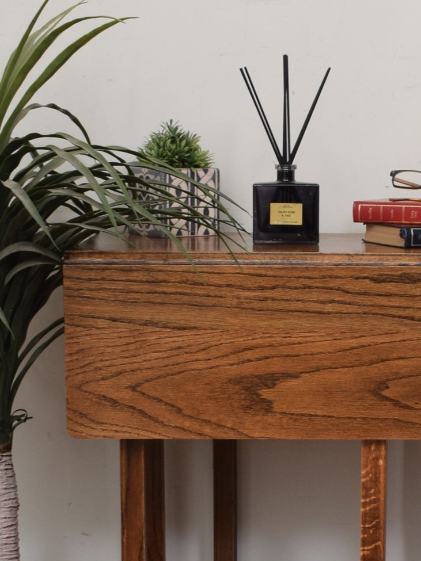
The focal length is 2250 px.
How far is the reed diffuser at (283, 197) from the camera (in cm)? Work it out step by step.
Edge pixels: (284, 54), (284, 244)
Actual span ≈ 25.7 cm
Apparent span = 244 − 54 = 190 px
Depth = focal length × actual span / apparent span = 2250 × 25.7 / 190 = 304.3 cm
